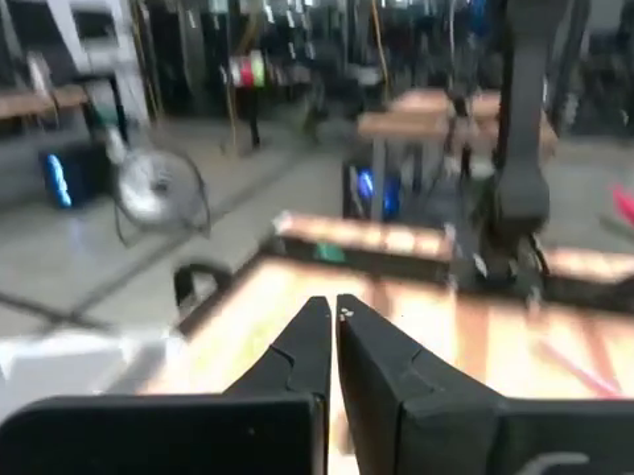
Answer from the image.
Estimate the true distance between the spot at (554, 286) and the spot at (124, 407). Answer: ~68.2 centimeters
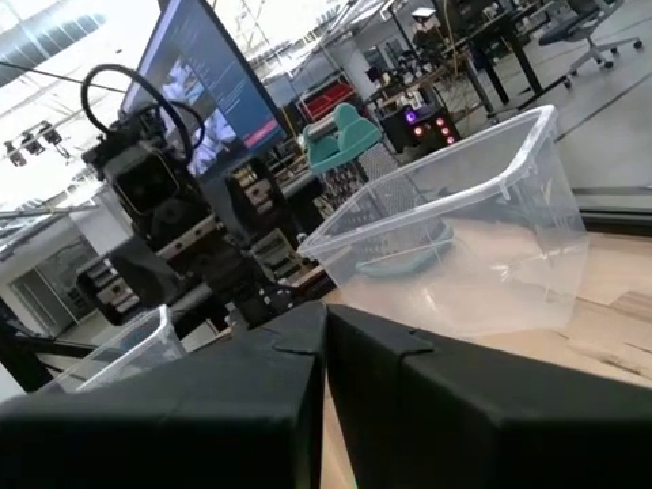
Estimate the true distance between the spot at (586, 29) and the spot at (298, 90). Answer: ~295.4 centimeters
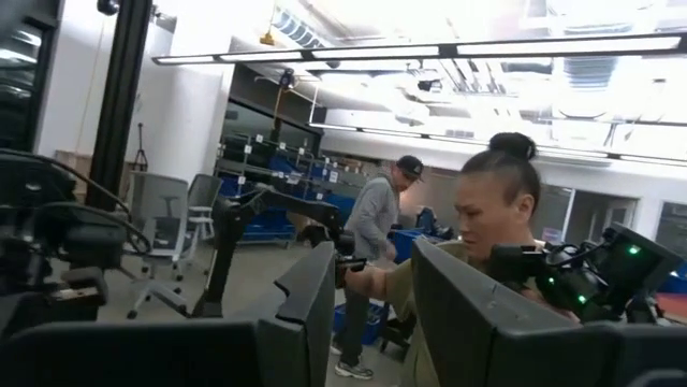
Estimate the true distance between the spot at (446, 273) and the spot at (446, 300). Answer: ~0.6 centimeters
